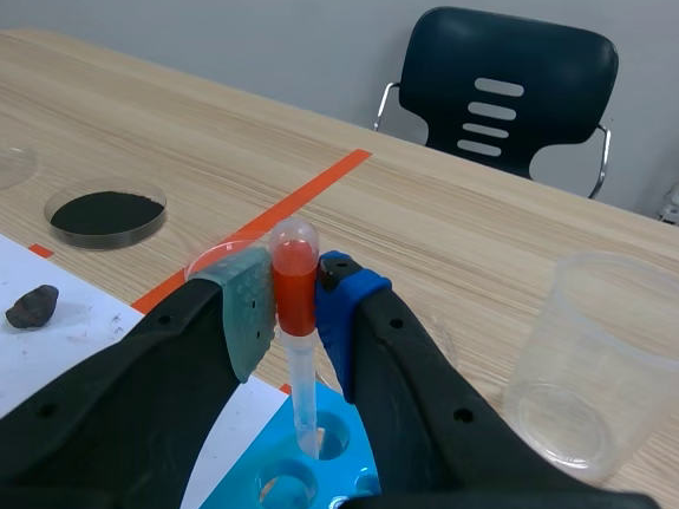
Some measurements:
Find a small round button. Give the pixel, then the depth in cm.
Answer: I can't see the small round button here.
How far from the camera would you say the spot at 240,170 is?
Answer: The spot at 240,170 sits about 46.0 cm away.
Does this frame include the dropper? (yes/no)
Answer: yes
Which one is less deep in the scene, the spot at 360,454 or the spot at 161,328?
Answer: That would be the spot at 161,328.
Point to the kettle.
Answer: I don't see the kettle anywhere in the frame.
